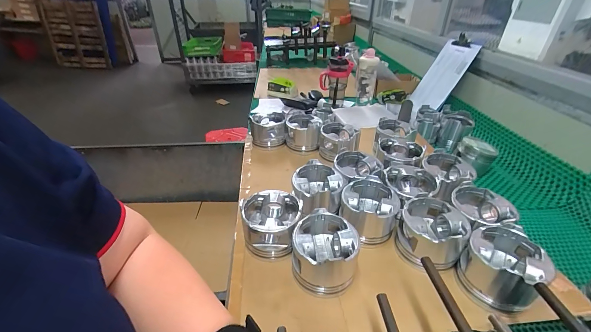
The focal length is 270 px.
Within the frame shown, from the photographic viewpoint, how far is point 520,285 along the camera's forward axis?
0.363m

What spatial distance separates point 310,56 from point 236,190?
131.7 cm

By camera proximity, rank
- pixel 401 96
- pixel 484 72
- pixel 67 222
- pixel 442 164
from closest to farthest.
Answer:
1. pixel 67 222
2. pixel 442 164
3. pixel 484 72
4. pixel 401 96

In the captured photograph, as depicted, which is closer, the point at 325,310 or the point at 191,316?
the point at 191,316

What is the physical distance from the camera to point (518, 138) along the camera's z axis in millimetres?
932

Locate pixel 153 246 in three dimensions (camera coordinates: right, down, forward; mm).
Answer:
(-152, 86, 293)

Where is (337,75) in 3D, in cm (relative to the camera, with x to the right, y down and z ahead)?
(19.2, -42.0, 126.8)

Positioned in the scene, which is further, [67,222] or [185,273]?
[185,273]

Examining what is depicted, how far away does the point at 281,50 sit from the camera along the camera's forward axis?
2.154 metres

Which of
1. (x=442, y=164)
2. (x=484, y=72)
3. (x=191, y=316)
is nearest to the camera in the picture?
(x=191, y=316)

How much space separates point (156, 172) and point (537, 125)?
5.472 feet

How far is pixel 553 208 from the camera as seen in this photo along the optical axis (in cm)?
74.9

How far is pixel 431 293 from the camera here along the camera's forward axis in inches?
16.42

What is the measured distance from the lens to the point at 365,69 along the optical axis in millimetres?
1252

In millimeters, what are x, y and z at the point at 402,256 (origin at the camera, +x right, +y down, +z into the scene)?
(186, 157, 478)

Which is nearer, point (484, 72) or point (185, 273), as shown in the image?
point (185, 273)

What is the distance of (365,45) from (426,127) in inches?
70.95

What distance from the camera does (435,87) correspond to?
1252mm

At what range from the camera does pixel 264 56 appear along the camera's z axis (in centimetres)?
234.4

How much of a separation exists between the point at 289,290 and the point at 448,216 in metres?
0.294

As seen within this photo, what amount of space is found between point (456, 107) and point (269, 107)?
0.790 meters

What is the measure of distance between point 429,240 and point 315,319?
0.209m

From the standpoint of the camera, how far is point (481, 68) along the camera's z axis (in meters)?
1.071
